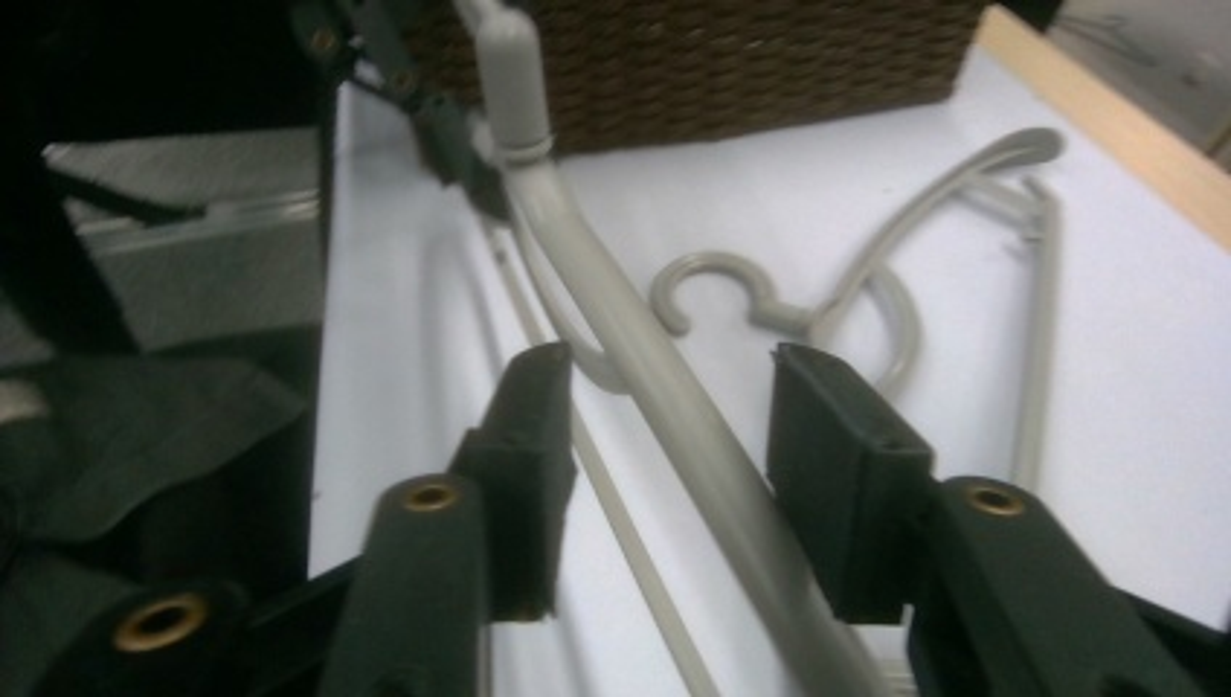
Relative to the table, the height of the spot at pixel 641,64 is 5.7 cm.
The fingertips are 15.5 cm off the table.
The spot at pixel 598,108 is 3.4 cm above the table.
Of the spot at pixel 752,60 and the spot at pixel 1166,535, the spot at pixel 1166,535 is lower.
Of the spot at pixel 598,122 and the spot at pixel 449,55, the spot at pixel 449,55 is higher.
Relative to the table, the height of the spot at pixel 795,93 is 2.5 cm.
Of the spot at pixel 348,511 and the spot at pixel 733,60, the spot at pixel 733,60 is higher.
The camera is 24.8 cm above the table.
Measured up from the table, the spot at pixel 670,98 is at 3.4 cm.
